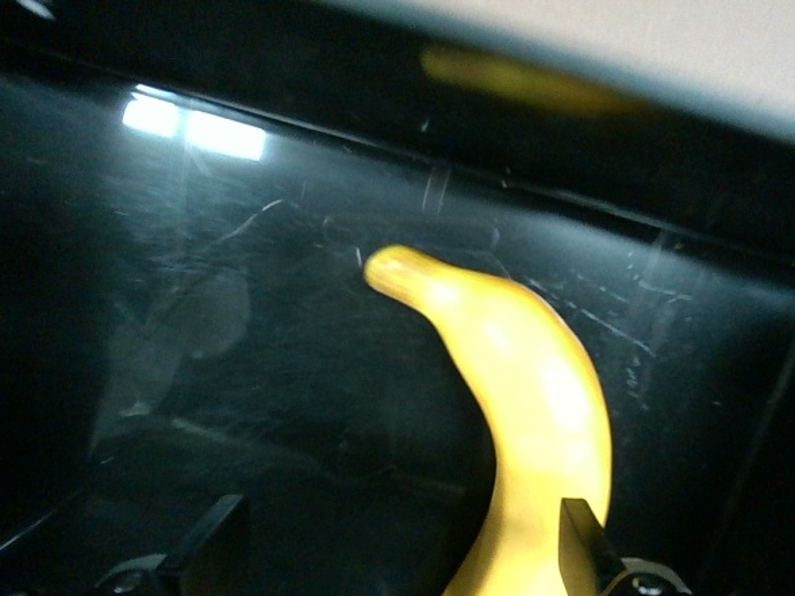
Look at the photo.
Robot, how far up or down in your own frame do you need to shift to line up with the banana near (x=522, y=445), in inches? 1.1 in up
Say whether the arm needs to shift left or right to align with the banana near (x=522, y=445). right
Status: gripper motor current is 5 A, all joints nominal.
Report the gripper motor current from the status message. 5 A
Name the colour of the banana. The banana is yellow.
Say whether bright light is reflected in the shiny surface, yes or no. Yes, bright light is reflected in the shiny surface.
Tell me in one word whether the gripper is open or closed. Open
